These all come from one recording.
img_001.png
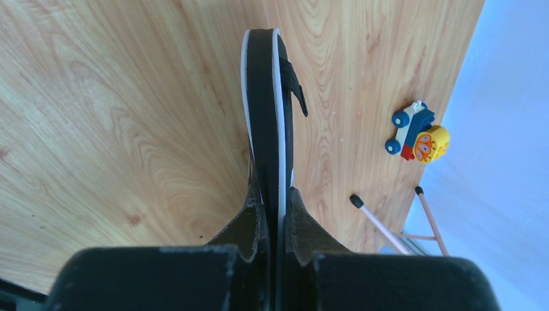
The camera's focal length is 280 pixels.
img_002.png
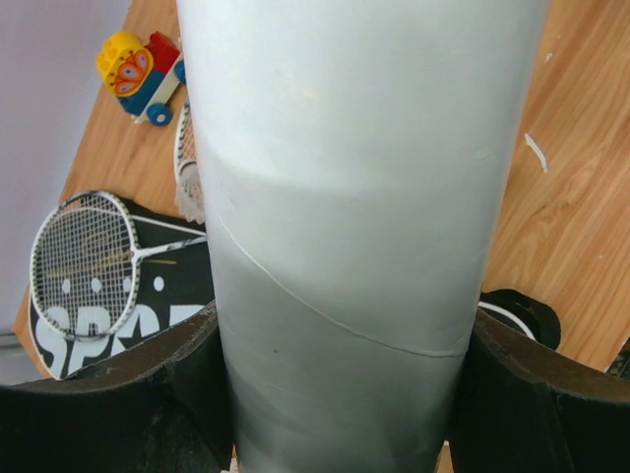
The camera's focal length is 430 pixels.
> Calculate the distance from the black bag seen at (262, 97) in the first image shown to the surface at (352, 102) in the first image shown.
The vector from the black bag seen at (262, 97) in the first image shown to the surface at (352, 102) in the first image shown has a length of 0.310 m.
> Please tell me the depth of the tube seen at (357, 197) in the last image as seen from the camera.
The estimated depth of the tube seen at (357, 197) in the last image from the camera is 0.068 m.
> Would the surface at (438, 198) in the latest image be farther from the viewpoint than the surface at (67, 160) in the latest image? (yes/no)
no
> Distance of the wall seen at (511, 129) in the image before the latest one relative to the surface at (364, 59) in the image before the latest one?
The estimated distance from the wall seen at (511, 129) in the image before the latest one to the surface at (364, 59) in the image before the latest one is 0.379 m.
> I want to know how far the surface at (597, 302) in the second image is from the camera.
The surface at (597, 302) in the second image sits 0.267 m from the camera.
